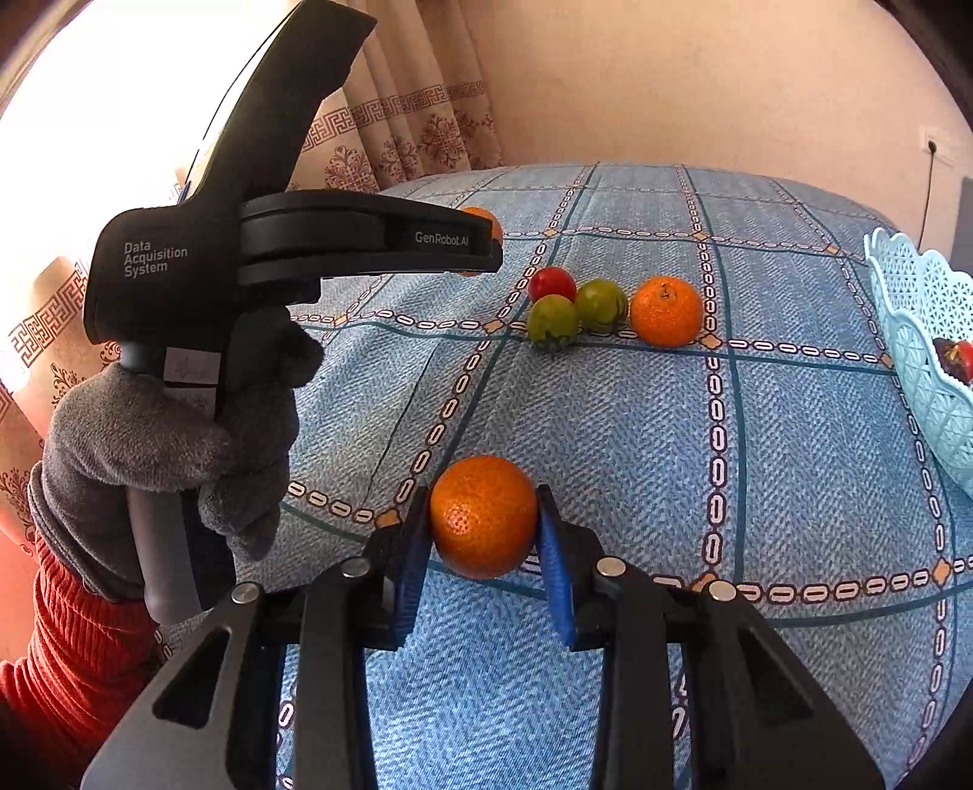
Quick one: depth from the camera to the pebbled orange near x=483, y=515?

10.0 cm

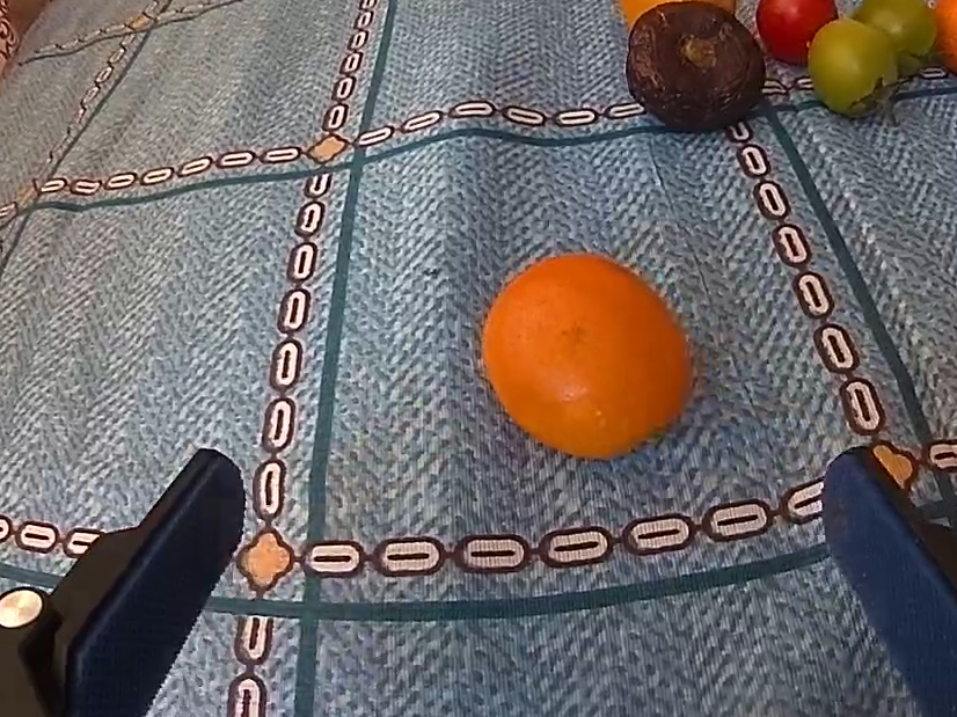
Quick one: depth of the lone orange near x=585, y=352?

12.7 cm

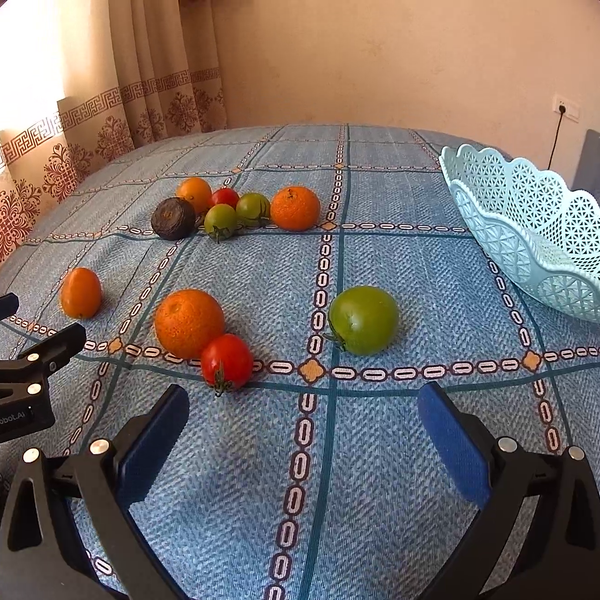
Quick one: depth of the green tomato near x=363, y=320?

12.9 cm

